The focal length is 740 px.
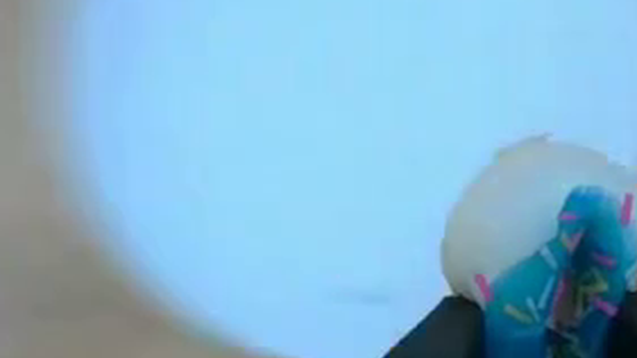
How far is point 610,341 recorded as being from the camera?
9.2cm

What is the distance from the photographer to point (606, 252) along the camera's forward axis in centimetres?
8.8

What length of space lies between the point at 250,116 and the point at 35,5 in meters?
0.083

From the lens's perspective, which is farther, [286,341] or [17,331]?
[17,331]

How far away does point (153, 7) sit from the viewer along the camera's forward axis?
0.258 metres

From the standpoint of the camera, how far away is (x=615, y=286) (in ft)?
0.291

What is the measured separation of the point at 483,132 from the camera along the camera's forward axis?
235mm

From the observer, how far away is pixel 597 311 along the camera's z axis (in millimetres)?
89

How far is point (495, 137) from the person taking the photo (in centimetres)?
23.4

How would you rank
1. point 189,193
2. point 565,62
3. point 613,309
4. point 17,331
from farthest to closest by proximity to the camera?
point 17,331 > point 189,193 > point 565,62 > point 613,309

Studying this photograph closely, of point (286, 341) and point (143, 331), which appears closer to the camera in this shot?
point (286, 341)

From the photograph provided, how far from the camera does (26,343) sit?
10.93 inches

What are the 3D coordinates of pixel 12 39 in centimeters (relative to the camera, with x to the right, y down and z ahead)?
(-10.2, -4.8, 27.5)

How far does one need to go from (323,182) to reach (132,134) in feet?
0.208

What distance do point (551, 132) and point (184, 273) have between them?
128 mm

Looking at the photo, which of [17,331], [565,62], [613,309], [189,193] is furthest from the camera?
[17,331]

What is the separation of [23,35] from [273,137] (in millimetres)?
93

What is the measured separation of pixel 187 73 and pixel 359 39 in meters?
0.058

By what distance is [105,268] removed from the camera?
0.271 meters

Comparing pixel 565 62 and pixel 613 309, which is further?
pixel 565 62

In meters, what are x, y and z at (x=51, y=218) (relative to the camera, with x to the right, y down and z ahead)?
(-0.089, 0.014, 0.274)

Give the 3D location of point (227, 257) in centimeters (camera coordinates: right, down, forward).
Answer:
(-2.8, 2.6, 25.0)
